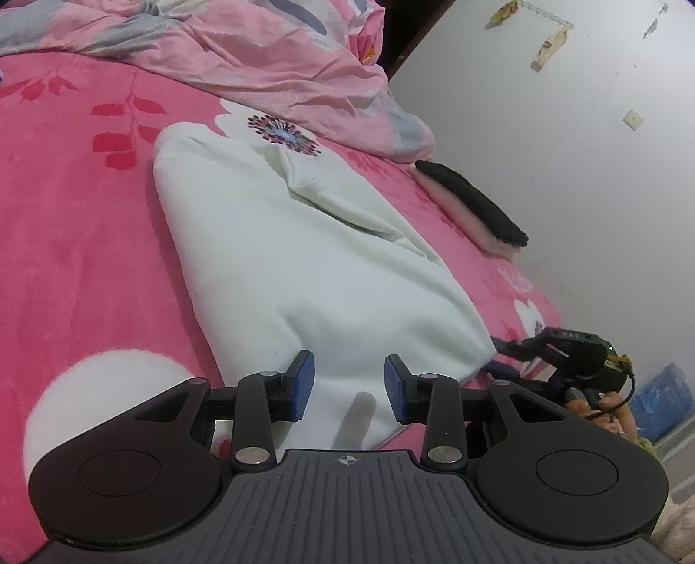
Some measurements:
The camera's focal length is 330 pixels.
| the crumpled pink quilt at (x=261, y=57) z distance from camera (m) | 0.51 |
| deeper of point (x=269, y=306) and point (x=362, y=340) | point (x=362, y=340) |
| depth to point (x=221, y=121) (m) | 0.39 |
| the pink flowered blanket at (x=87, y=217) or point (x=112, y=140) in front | pink flowered blanket at (x=87, y=217) |
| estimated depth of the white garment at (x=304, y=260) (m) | 0.20 |
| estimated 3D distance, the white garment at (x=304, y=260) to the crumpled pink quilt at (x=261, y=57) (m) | 0.56 |
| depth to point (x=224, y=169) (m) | 0.23 |
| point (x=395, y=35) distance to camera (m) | 1.88 |
